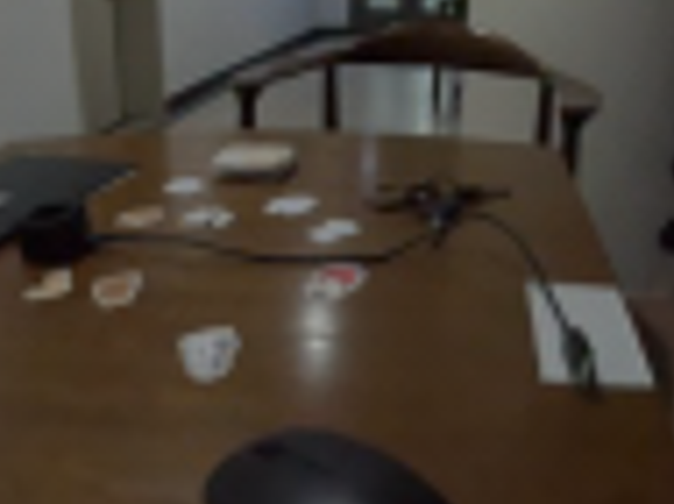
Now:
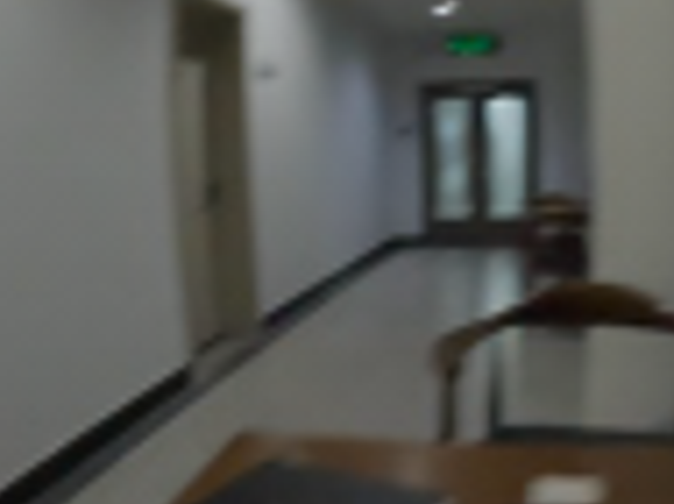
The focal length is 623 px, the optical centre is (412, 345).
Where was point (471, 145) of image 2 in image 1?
out of view
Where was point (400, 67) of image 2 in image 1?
out of view
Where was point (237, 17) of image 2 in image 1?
out of view
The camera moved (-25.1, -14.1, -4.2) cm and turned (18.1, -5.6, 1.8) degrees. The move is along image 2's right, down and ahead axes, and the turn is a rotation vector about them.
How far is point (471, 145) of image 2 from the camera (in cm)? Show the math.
In image 1: out of view, so can't triangulate
Depth ≈ 675.2 cm
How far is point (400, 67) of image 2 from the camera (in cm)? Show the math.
In image 1: out of view, so can't triangulate
Depth ≈ 662.2 cm
